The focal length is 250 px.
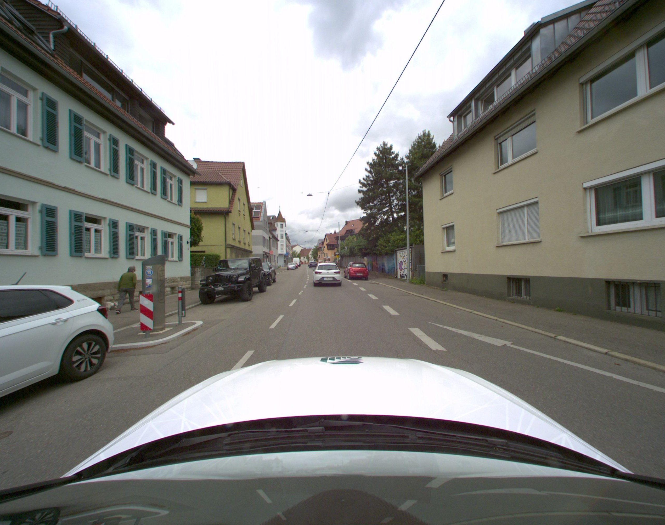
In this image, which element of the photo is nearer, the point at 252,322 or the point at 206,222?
the point at 252,322

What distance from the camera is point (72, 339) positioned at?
3614mm

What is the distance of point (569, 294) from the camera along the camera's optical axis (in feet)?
23.2

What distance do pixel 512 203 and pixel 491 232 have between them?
140cm

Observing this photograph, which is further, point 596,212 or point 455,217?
point 455,217

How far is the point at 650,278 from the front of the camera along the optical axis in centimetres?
537

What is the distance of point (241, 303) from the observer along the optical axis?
33.3 ft

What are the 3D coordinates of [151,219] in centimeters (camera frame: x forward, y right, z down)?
(1156, -813, -192)

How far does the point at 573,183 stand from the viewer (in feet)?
22.6

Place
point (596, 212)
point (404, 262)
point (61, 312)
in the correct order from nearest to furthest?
point (61, 312), point (596, 212), point (404, 262)

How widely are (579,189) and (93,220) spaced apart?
630 inches

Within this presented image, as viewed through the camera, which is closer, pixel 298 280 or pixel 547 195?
pixel 547 195

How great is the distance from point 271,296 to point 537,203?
10741 mm

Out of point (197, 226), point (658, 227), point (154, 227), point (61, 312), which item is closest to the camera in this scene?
point (61, 312)

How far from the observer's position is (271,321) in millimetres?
6586

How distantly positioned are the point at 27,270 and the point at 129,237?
11.9 feet

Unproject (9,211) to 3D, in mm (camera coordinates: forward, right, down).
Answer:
(6499, -8047, -1259)

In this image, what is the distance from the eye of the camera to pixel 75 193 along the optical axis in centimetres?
803

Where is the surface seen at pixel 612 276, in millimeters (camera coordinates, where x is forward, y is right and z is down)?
(6063, 6862, 331)

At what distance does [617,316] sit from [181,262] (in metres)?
17.2

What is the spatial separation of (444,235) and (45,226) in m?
15.4

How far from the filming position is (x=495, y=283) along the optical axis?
987 cm

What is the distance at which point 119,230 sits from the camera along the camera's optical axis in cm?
976
